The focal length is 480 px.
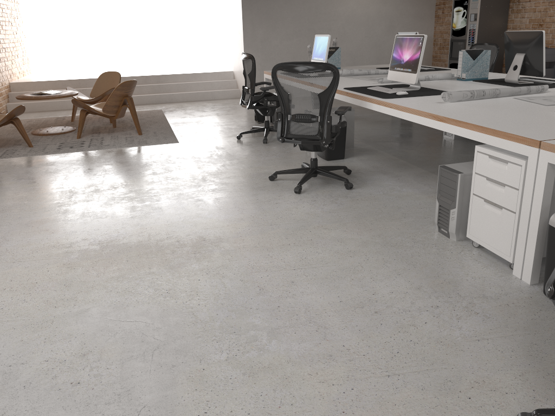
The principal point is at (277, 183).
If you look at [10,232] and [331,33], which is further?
[331,33]

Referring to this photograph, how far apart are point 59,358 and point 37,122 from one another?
6801mm

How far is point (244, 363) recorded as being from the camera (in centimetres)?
202

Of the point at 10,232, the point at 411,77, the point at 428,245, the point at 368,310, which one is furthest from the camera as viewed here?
the point at 411,77

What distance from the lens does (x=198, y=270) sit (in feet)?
9.25

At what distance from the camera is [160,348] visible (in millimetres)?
2124

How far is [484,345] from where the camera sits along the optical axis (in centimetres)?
208

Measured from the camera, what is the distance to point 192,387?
1888 mm

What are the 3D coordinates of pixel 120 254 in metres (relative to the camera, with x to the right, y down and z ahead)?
(-1.00, 0.45, 3.05)

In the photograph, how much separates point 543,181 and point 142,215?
2712mm

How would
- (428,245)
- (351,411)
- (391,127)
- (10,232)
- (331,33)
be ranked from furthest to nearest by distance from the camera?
(331,33) → (391,127) → (10,232) → (428,245) → (351,411)

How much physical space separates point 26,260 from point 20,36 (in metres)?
9.70

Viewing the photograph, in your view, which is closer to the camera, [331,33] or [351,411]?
[351,411]

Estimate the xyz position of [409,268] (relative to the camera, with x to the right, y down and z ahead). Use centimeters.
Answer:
(76, 49, 276)

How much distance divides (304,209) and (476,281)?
1449 mm

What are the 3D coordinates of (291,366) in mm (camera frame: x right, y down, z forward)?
(59, 757, 1987)

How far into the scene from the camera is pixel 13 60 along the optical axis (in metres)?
9.90

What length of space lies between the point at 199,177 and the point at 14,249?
1830 millimetres

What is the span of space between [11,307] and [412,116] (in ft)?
9.07

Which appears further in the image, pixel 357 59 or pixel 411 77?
pixel 357 59

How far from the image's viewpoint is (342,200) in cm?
389

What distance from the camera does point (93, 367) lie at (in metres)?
2.02

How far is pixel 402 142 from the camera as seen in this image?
580 cm
